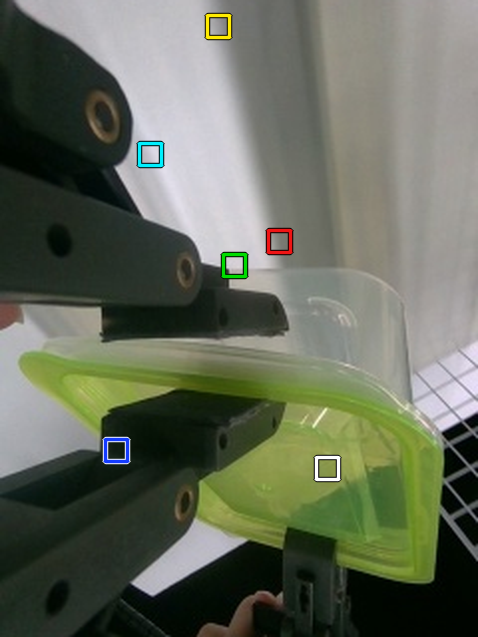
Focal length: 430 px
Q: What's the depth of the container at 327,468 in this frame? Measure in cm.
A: ~18.3 centimeters.
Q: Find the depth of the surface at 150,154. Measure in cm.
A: ~21.8 centimeters.
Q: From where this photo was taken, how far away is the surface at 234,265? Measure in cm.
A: ~28.0 centimeters.
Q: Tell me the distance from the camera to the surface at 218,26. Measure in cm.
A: ~19.7 centimeters.
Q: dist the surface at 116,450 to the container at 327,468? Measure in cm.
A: ~12.1 centimeters.
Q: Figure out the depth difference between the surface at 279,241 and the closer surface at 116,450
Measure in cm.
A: ~19.7 centimeters.
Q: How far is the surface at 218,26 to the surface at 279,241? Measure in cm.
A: ~12.5 centimeters.
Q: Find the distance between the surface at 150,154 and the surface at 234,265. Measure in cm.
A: ~8.9 centimeters.
